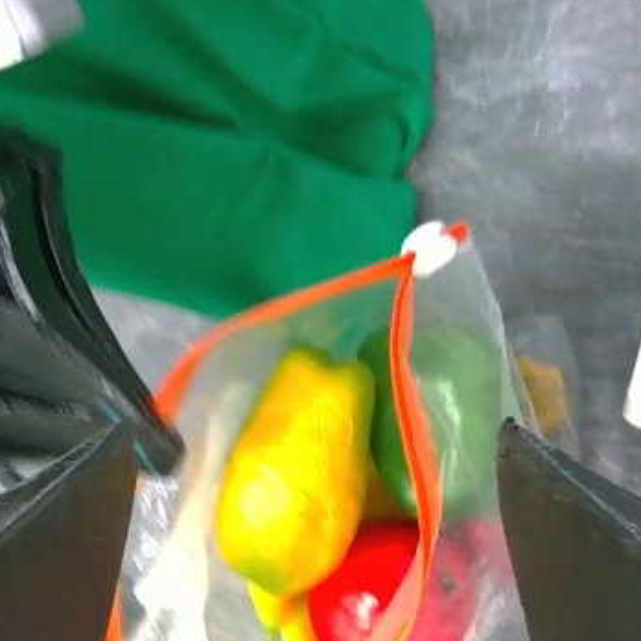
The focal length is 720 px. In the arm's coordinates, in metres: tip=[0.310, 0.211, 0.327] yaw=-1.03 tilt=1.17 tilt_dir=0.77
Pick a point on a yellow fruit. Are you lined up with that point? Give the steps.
Yellow fruit: pixel (293, 481)
Spot straight below the gripper: (579, 493)
Offset right in the picture ~ -0.078 m
Offset up in the picture ~ 0.001 m
Picture right, in the arm's axes = (cos(yaw), sin(yaw)) = (cos(-1.03), sin(-1.03)) = (0.515, -0.857)
Picture up, in the arm's axes = (-sin(yaw), cos(yaw)) = (0.857, 0.515)
Move = offset right * picture right + offset up * picture up = -0.078 * (0.515, -0.857) + 0.001 * (0.857, 0.515) = (-0.039, 0.067) m
New position = tip + move = (0.310, 0.211) + (-0.039, 0.067) = (0.271, 0.278) m
Length of the move = sqrt((-0.039)**2 + 0.067**2) = 0.078 m
Lined up (within 0.02 m)? 0.078 >= 0.02, so no
